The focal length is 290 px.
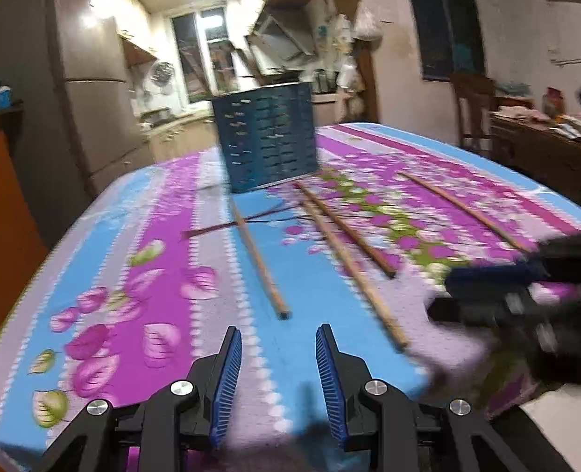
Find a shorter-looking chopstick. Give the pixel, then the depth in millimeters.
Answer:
(348,229), 265 millimeters

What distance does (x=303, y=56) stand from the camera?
87.62 inches

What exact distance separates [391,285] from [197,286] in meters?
0.153

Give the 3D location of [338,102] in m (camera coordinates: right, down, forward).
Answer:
(0.306, -0.843, 1.664)

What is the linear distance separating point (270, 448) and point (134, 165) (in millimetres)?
1284

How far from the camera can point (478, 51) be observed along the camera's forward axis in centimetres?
159.2

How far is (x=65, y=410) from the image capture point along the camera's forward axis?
12.0 centimetres

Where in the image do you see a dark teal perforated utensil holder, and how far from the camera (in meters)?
(266, 136), 0.374 meters

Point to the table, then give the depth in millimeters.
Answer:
[45,294], 244 millimeters

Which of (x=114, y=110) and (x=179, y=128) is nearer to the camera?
(x=114, y=110)

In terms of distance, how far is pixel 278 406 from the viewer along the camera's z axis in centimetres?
12.8

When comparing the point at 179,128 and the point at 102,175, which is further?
the point at 179,128

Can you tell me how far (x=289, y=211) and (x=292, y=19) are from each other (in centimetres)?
244.2

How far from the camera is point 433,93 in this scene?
5.218 ft

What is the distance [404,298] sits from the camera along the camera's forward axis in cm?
18.3

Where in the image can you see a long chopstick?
(353, 266)

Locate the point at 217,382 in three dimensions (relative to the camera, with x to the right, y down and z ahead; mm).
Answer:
(-23, 46, 81)

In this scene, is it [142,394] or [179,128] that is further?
[179,128]

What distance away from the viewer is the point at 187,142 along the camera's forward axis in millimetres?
2982

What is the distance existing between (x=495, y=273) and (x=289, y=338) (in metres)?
0.126

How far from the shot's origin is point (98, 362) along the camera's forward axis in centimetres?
15.8
